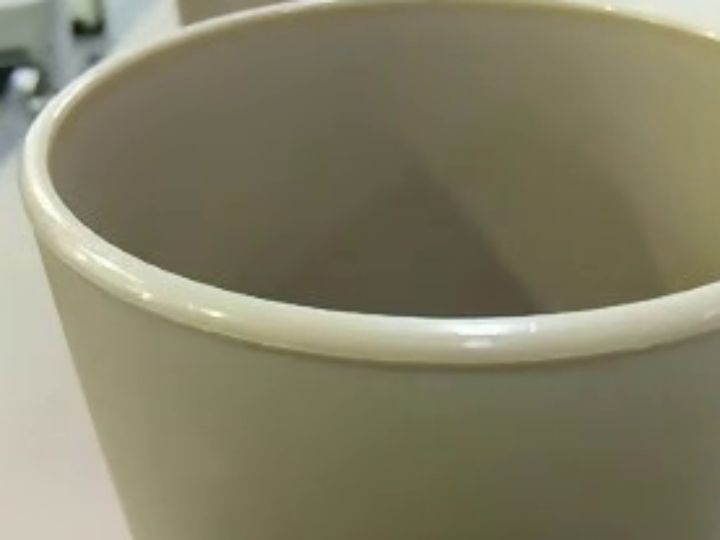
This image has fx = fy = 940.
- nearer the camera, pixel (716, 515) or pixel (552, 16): Pixel (716, 515)
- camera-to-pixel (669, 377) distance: 61 mm
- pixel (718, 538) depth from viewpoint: 77 mm
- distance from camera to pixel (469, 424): 61 mm
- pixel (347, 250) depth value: 128 mm
